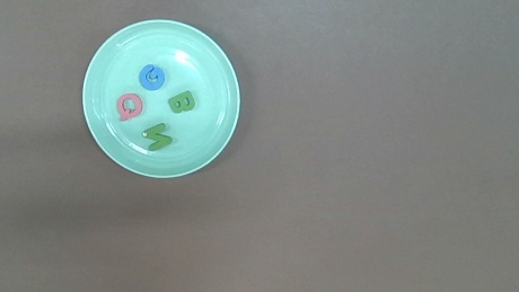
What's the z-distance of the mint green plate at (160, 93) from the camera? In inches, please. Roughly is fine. Around 22 in.
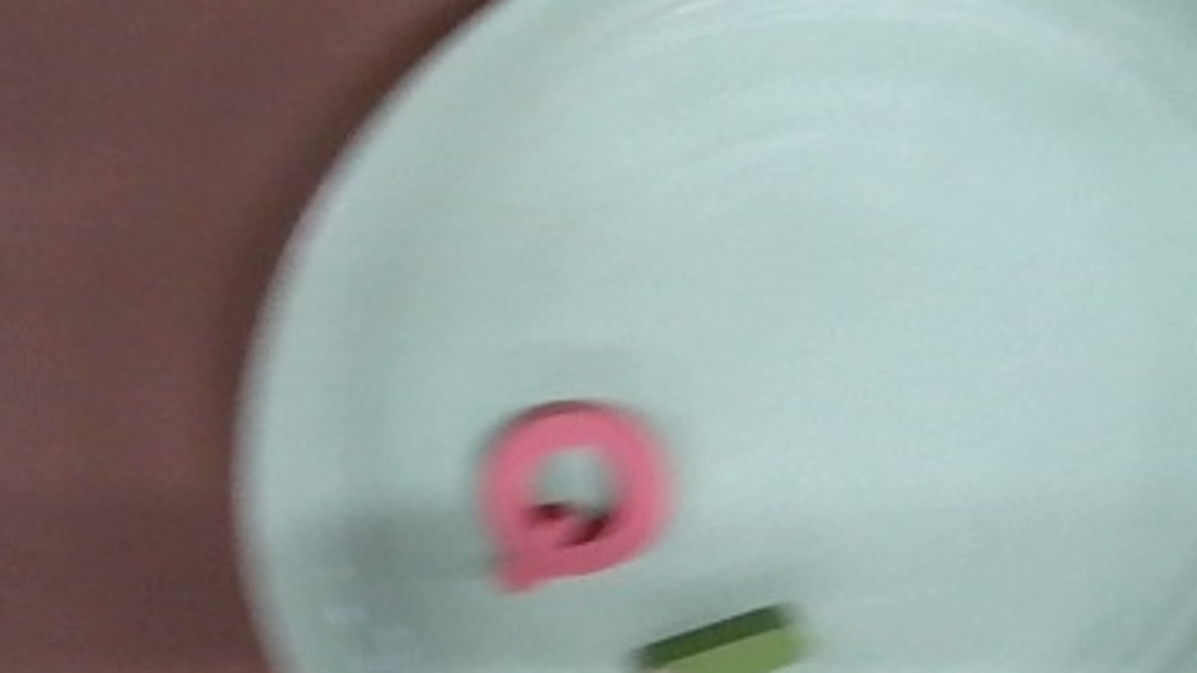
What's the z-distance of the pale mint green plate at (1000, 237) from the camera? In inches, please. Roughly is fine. Around 9 in.
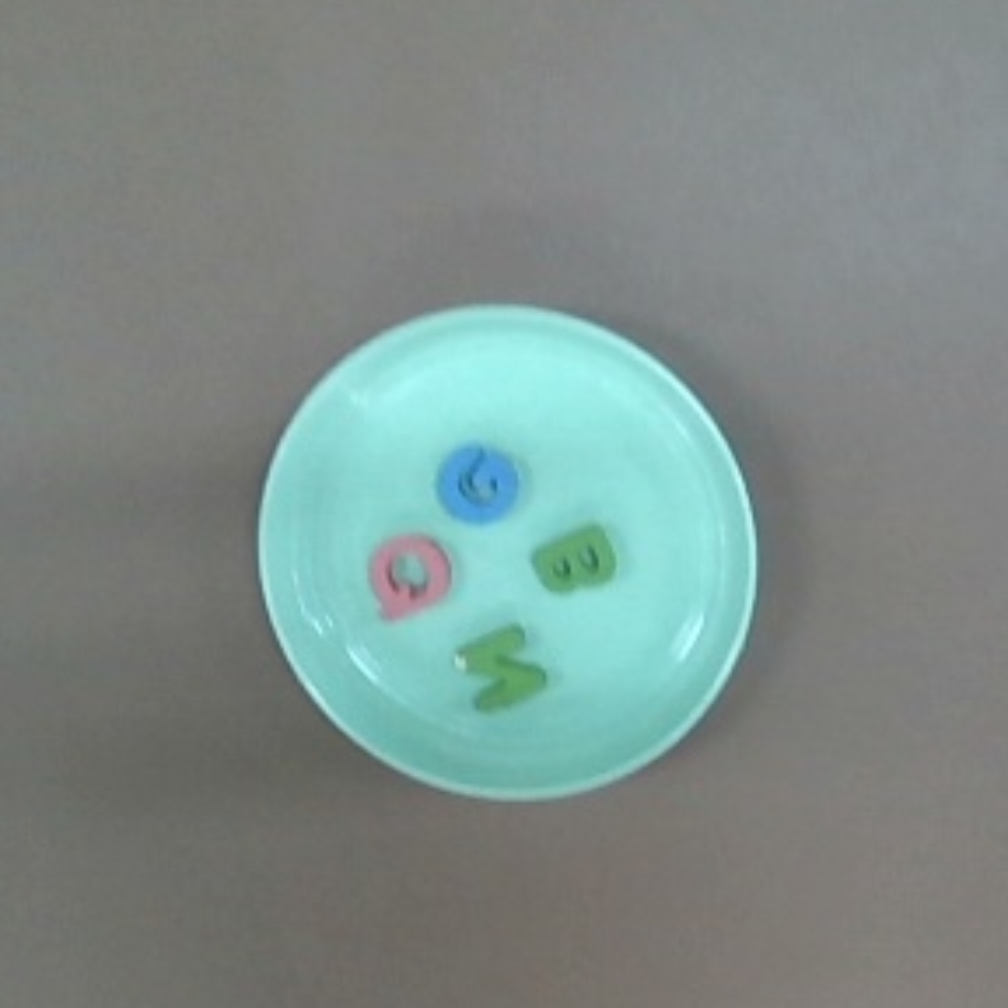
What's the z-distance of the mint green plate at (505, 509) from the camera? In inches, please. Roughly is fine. Around 22 in.
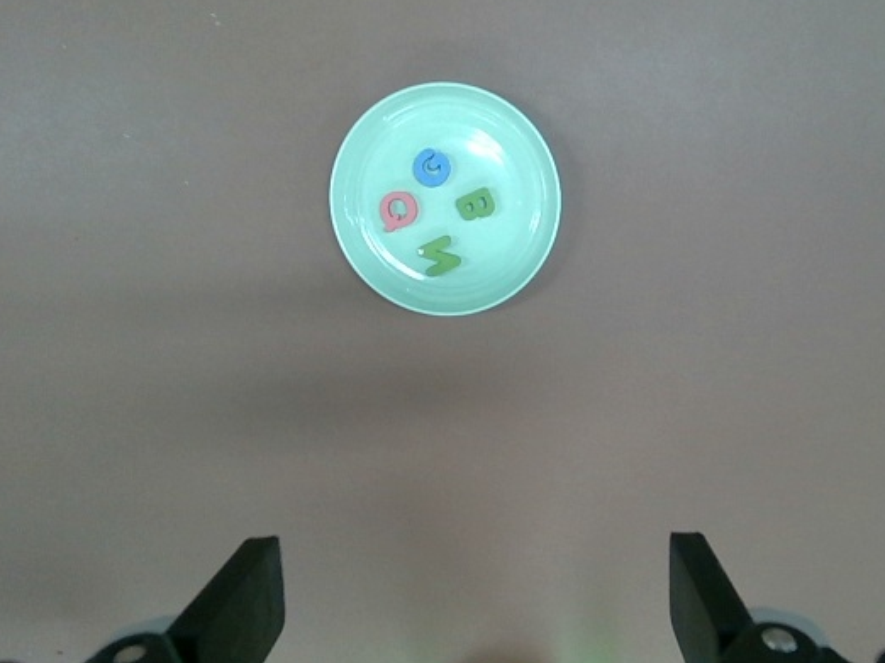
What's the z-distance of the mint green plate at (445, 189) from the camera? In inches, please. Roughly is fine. Around 23 in.
